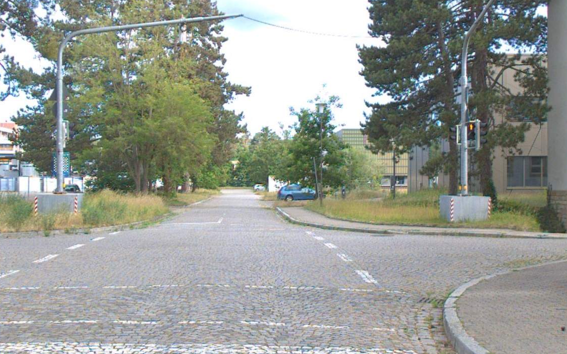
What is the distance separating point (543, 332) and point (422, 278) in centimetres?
544

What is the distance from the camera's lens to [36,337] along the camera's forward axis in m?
8.06

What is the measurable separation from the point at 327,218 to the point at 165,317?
83.8 feet

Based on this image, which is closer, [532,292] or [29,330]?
[29,330]

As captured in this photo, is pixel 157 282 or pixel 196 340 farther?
pixel 157 282

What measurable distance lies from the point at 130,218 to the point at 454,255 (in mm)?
15538

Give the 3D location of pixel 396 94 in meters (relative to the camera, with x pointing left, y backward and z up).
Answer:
(-5.88, -42.42, 4.09)

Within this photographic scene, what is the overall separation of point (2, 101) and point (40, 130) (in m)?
28.5

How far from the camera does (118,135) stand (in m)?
58.8

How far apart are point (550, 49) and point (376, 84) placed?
1014 centimetres

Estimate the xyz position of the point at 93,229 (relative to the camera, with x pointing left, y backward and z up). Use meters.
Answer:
(6.09, -25.95, -1.59)

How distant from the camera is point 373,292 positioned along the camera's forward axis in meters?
12.0

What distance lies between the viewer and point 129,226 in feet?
94.9

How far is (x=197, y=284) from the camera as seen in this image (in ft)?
39.6

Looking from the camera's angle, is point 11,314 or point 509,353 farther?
point 11,314

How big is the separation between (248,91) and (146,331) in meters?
63.4

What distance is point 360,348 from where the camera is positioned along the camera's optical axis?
7852 mm

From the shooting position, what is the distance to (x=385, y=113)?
141 feet

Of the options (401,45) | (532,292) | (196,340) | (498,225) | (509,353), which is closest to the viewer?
(509,353)

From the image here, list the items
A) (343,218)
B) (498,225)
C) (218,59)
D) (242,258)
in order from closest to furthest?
(242,258) < (498,225) < (343,218) < (218,59)

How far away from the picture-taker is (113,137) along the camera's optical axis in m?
62.8

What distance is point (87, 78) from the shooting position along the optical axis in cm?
5683

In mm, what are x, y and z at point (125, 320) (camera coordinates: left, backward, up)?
(1760, -8968, -1519)
